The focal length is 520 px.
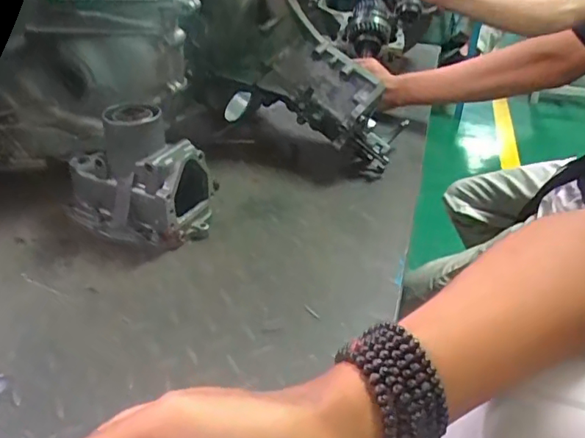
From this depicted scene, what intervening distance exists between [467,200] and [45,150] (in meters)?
0.852

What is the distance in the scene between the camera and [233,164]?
0.747m

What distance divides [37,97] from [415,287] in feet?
2.292

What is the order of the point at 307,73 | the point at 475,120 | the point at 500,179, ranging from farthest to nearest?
the point at 475,120 > the point at 500,179 > the point at 307,73

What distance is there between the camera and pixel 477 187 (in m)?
1.141

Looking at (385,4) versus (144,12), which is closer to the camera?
(144,12)

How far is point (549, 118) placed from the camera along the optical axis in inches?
70.26

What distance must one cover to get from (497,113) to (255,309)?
142.9 centimetres

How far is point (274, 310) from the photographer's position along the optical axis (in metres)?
0.507

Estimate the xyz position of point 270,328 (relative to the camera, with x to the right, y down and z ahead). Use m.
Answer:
(-0.021, 0.102, 0.489)

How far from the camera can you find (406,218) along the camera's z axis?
702 mm

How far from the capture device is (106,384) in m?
0.434

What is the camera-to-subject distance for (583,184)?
0.882 m

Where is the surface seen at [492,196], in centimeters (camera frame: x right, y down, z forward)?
(42.7, -4.8, 111.5)

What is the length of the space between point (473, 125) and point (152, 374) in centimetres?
165.5

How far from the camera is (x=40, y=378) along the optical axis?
0.438m

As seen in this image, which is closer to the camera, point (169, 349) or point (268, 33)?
point (169, 349)

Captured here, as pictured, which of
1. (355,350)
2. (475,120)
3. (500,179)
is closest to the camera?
(355,350)

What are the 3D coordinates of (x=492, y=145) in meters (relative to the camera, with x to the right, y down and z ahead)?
(0.719, -0.263, 1.880)

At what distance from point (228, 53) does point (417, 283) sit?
1.762 ft

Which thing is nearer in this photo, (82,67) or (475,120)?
(82,67)

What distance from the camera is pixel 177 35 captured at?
641mm

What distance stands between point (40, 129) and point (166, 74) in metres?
0.188
